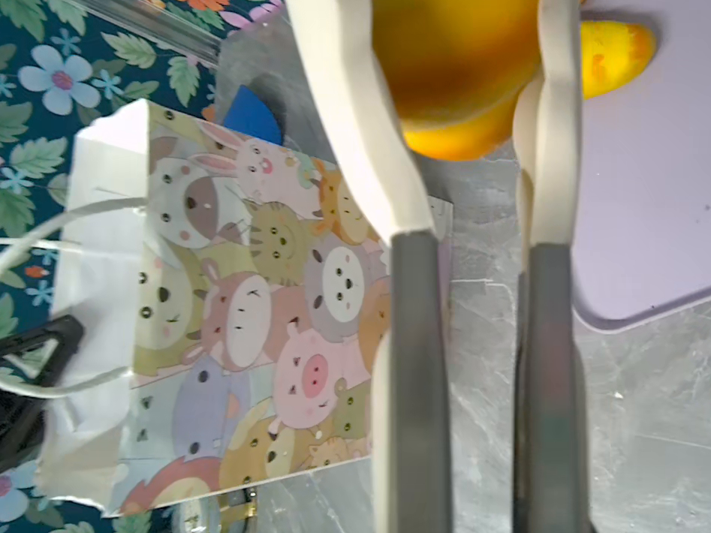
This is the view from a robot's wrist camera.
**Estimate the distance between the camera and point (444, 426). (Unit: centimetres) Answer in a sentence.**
Along the camera's viewing axis, point (444, 426) is 6.1 cm out.

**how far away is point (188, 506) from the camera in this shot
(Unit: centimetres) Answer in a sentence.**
Seen from the camera, point (188, 506) lies at a depth of 69.0 cm.

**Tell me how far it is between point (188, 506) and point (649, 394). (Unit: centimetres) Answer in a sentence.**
The direct distance between point (188, 506) and point (649, 394) works out to 57.0 cm.

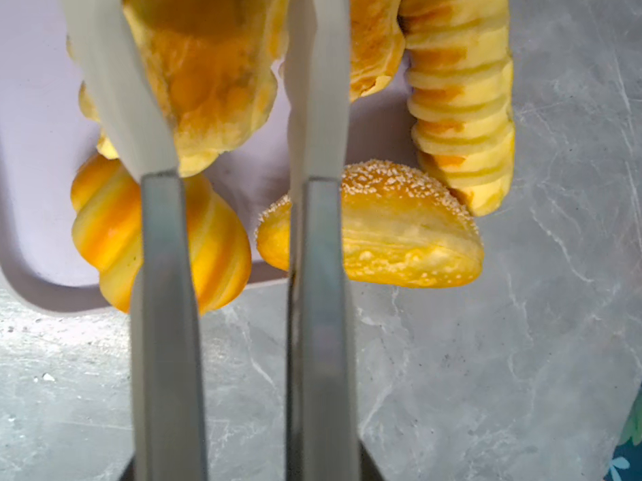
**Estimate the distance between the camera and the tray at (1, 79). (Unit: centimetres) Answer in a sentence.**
Along the camera's viewing axis, the tray at (1, 79) is 18.3 cm out.

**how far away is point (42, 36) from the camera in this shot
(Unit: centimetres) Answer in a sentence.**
Seen from the camera, point (42, 36) lies at a depth of 18.4 cm.

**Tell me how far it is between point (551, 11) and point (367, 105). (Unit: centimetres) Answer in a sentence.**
The direct distance between point (551, 11) and point (367, 105) works out to 13.1 cm.

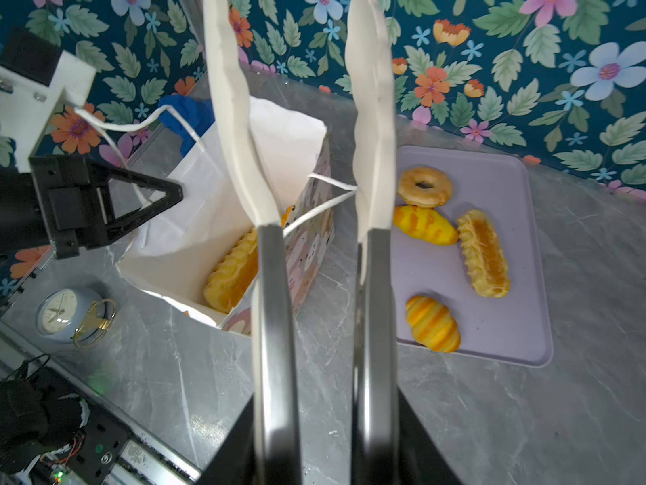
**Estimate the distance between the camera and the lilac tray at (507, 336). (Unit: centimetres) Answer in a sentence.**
Along the camera's viewing axis, the lilac tray at (507, 336) is 44.3 cm out.

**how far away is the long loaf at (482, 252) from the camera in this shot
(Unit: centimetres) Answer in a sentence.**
Seen from the camera, the long loaf at (482, 252) lies at a depth of 44.9 cm.

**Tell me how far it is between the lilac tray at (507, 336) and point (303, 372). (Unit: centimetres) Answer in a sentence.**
The direct distance between the lilac tray at (507, 336) and point (303, 372) works out to 33.5 cm.

